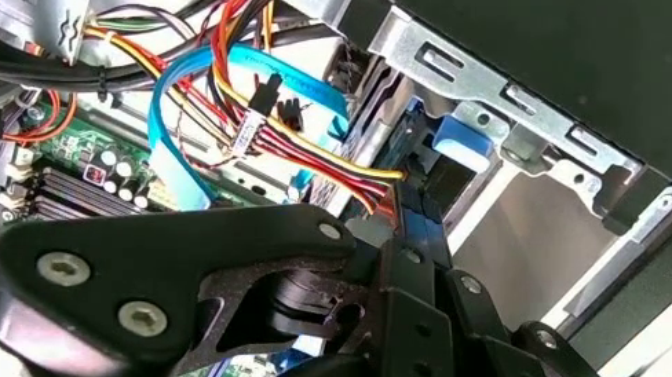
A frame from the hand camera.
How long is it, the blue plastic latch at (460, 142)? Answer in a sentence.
It measures roughly 1.7 cm.
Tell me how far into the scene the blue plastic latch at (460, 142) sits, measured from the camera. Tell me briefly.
15.4 cm, roughly.
